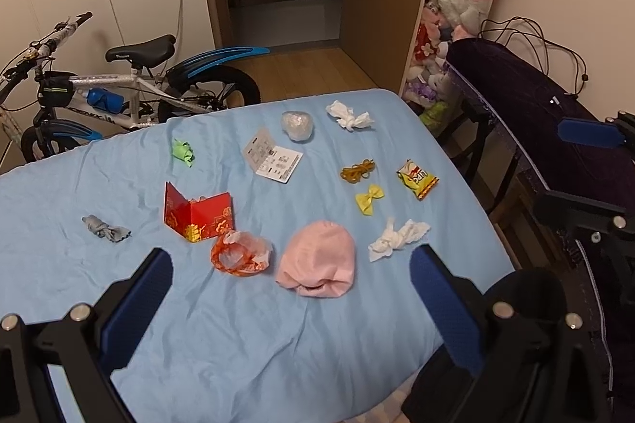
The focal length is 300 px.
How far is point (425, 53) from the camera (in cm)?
92.6
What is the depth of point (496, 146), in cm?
96.1
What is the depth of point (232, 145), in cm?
65.1
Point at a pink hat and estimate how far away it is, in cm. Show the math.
Location: (320, 263)
Endpoints: (282, 255), (355, 262)
Size in the image = sqrt((355 - 282)^2 + (262 - 255)^2) = 73 px
Actual size: about 11.2 cm
Distance = focal length * actual size / size in the image = 300 * 11.2 / 73 = 46.0 cm
